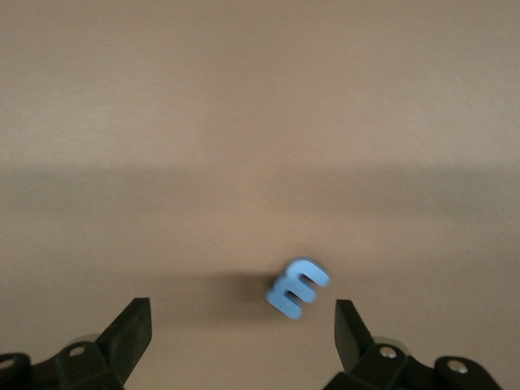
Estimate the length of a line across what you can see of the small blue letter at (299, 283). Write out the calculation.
Real size ≈ 3.7 cm
Endpoints: (278, 309), (316, 264)
Apparent size = √((316 - 278)² + (309 - 264)²) = 59 px
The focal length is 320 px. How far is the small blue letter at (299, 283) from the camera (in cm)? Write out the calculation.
Distance = focal length × real size / apparent size = 320 × 3.7 / 59 = 20.1 cm
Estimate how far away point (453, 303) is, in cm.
20.1
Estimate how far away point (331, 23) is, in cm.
18.3
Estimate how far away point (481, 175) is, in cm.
19.1
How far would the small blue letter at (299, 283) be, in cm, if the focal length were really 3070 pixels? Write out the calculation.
Distance = focal length × real size / apparent size = 3070 × 3.7 / 59 = 192.5 cm
